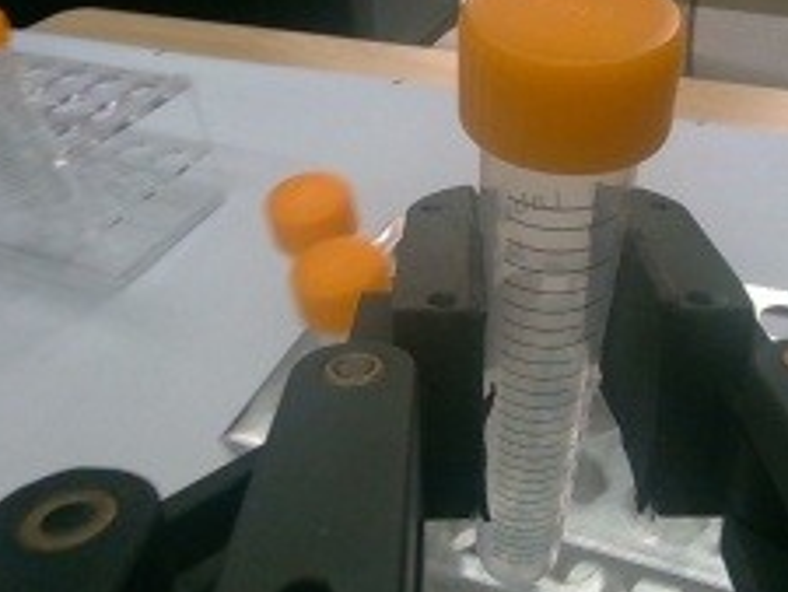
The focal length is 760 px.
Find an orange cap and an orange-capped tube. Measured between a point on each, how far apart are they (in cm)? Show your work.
Orange cap: at (572, 29), depth ≈ 6.0 cm
Orange-capped tube: at (309, 201), depth ≈ 17.9 cm
Gap in the image plane ≈ 4.8 cm
Depth gap = 17.9 - 6.0 = 11.9 cm
Straight-line distance = √(gap in the image plane² + depth gap²) = √(4.8² + 11.9²) = 12.8 cm
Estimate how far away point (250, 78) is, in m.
0.533
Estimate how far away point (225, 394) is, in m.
0.304
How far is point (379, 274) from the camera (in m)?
0.158
